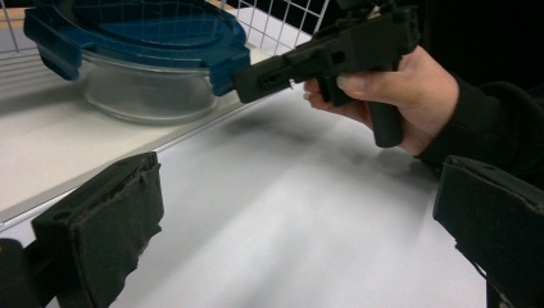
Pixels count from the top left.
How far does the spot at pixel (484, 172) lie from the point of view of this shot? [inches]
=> ~2.9 in
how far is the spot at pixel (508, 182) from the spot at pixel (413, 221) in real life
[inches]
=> ~8.2 in
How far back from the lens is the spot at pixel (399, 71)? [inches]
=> ~8.5 in
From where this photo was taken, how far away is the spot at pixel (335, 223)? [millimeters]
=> ~229 mm
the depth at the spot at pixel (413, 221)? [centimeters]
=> ~25.7 cm
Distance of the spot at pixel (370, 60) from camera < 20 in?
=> yep
